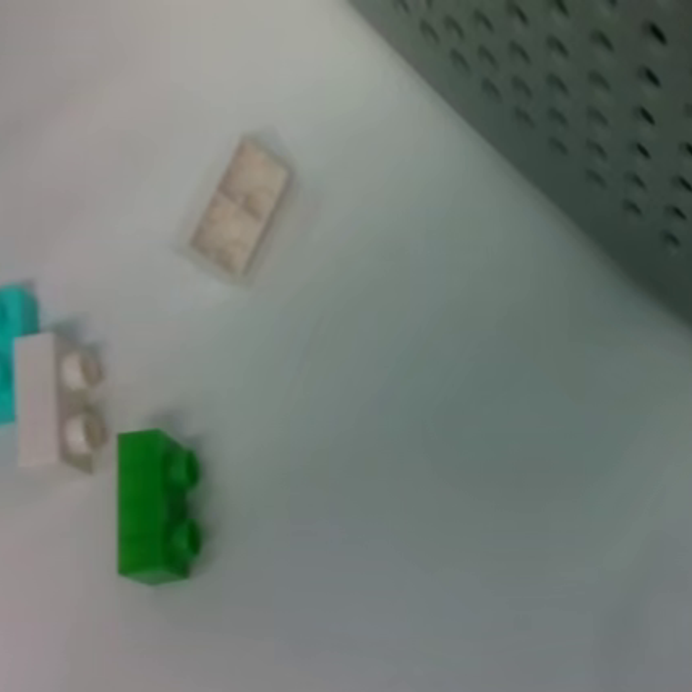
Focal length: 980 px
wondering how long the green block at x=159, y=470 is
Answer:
1.3 inches
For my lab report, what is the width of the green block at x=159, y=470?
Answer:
0.6 inches
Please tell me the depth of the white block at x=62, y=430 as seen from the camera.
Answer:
8.8 inches
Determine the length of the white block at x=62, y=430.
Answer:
1.2 inches
